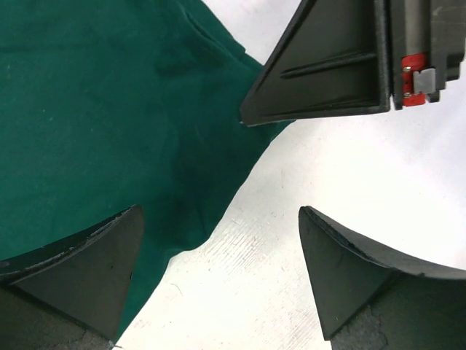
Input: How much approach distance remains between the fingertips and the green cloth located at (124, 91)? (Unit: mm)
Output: I'd say 152 mm.
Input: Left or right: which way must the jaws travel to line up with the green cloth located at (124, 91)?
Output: My answer: left.
